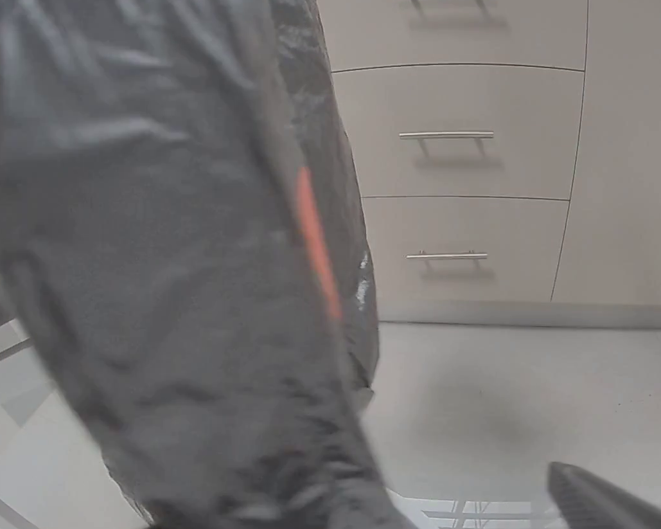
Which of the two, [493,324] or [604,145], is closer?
[604,145]

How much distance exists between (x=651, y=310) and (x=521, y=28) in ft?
2.262

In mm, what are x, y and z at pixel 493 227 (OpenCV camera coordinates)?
(293, -73, 558)

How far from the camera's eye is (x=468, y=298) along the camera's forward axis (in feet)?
2.111

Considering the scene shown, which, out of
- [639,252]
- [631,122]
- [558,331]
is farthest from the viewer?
[558,331]

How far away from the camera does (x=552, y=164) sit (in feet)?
1.544

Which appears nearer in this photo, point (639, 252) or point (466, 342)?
point (639, 252)

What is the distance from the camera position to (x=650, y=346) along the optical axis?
525mm

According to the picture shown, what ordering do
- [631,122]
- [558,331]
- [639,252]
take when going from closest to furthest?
[631,122], [639,252], [558,331]

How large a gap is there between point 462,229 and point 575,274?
0.827 ft

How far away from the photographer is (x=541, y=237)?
1.751 ft

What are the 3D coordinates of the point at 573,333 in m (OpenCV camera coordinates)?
(0.567, 0.155, 0.632)

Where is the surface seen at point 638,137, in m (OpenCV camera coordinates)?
(0.495, -0.232, 0.390)

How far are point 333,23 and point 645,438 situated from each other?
88.5 centimetres

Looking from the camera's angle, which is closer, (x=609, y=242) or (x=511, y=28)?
(x=511, y=28)

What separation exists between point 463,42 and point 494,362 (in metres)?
0.602

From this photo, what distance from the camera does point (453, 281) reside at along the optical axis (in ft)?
2.090

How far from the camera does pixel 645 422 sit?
38.0cm

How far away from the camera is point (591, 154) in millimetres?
436

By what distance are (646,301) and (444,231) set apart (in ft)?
1.572

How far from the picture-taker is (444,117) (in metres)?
0.503

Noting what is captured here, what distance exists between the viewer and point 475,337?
2.290 ft

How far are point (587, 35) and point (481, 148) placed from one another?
0.257m
